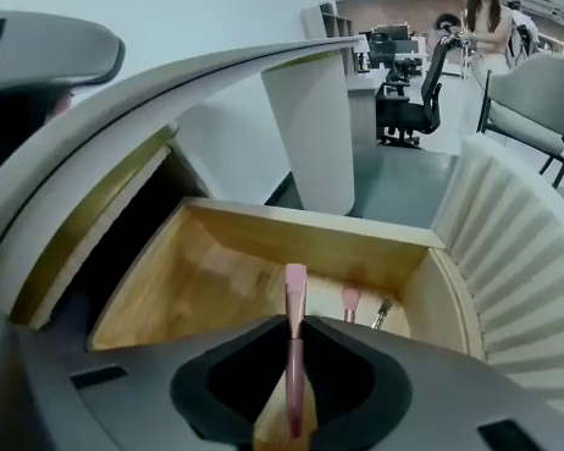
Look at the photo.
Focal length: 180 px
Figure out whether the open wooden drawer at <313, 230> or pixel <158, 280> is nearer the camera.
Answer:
The open wooden drawer at <313, 230>
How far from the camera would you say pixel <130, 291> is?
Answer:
16.3 centimetres
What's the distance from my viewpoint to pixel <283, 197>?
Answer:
117.0 centimetres
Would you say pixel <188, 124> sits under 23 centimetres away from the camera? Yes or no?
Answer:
No
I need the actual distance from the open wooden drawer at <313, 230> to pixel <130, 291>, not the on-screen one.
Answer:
19.8 centimetres
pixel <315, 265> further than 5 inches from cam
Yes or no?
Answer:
Yes
